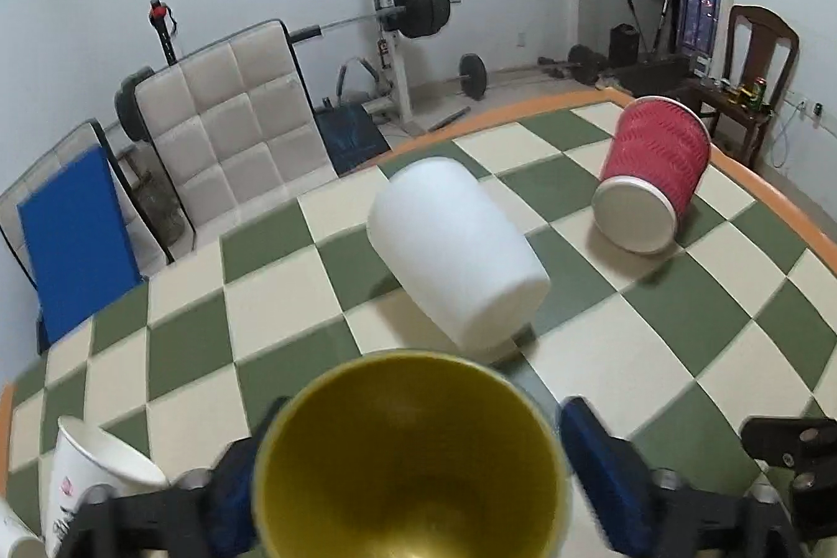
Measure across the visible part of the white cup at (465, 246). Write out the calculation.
True size ≈ 6.7 cm
Endpoints: (409, 295), (505, 212)
Apparent size = √((505 - 409)² + (295 - 212)²) = 127 px
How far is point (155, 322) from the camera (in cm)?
25.7
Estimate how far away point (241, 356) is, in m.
0.23
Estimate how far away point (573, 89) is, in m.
2.17
